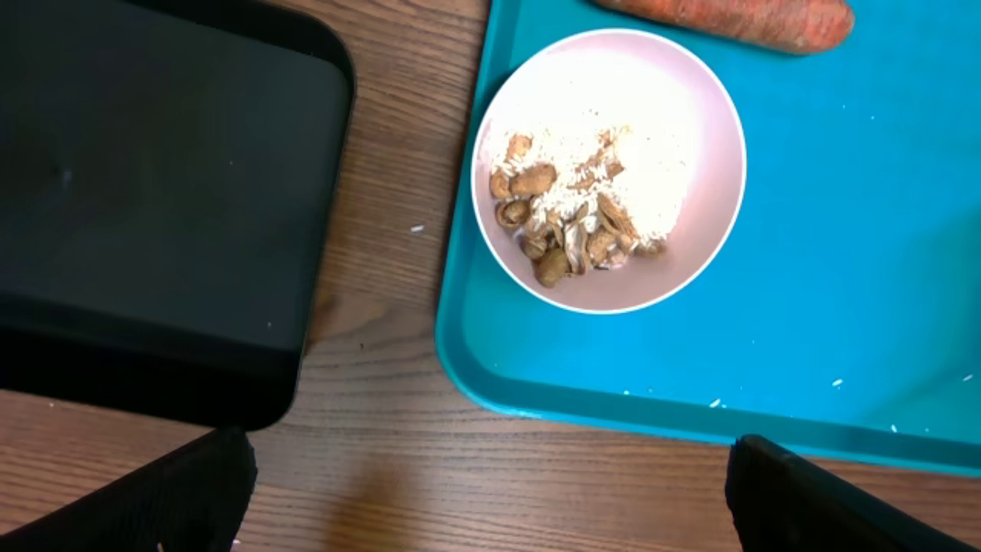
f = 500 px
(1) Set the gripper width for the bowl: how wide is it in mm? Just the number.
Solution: 120
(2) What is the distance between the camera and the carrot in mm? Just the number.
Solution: 225
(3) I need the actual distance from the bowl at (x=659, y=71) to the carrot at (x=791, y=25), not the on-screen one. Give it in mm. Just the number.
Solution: 71
